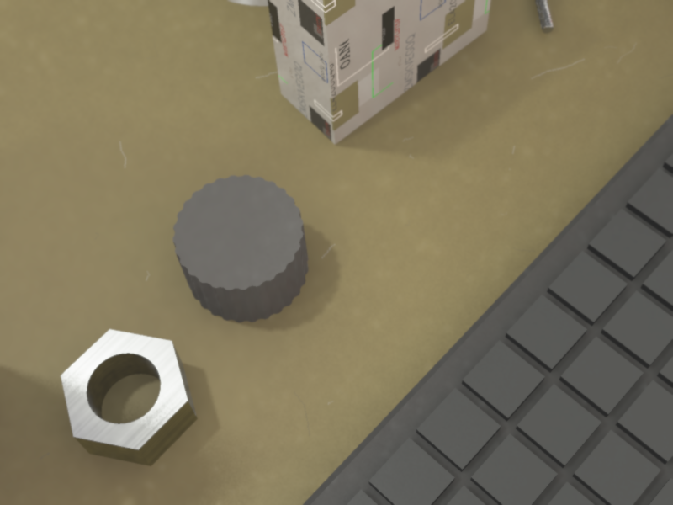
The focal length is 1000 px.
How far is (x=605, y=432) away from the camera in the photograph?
0.881 feet

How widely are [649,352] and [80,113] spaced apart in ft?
0.657

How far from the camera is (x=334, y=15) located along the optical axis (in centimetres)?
27.6

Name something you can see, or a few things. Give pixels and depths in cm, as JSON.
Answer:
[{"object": "nut", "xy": [116, 366], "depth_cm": 28.8}]

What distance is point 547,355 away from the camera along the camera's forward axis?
0.276 meters

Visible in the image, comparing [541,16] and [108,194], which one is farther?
[541,16]

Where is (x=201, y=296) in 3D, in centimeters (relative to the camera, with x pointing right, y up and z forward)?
(-4.0, -1.3, 29.7)

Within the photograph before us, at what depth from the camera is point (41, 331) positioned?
0.997 feet

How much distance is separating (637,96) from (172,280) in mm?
166

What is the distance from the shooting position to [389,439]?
0.270 metres

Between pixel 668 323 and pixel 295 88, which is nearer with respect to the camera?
pixel 668 323

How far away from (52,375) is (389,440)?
104mm

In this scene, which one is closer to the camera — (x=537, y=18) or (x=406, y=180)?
(x=406, y=180)

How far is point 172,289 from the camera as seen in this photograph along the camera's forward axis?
30.9cm

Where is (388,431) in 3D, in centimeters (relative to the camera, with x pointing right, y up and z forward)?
(1.4, -4.9, 27.1)

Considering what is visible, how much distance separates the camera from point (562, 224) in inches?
12.36

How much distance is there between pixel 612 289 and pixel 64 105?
0.629ft

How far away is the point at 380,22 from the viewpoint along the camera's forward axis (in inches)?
11.65
